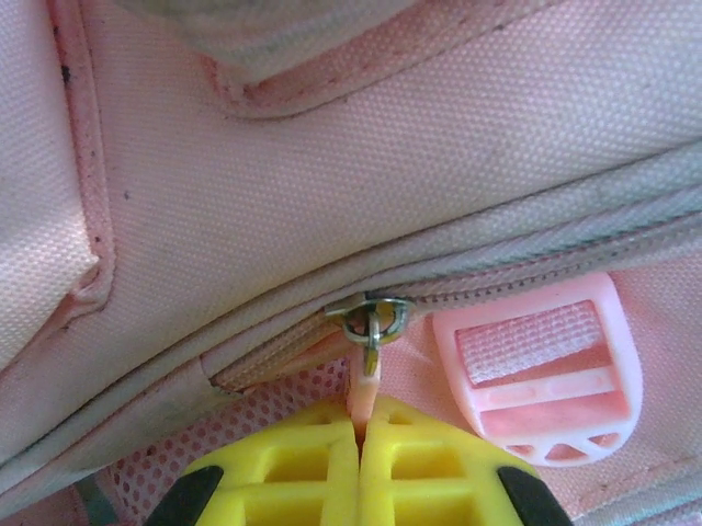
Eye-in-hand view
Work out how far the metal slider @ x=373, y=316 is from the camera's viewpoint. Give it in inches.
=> approximately 3.1 in
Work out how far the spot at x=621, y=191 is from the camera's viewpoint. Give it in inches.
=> approximately 2.8 in
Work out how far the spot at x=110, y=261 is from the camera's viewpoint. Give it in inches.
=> approximately 3.3 in
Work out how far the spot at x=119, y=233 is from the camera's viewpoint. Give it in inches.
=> approximately 3.3 in
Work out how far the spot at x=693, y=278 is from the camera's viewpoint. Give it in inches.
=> approximately 3.6 in
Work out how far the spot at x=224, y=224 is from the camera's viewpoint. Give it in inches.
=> approximately 3.0 in
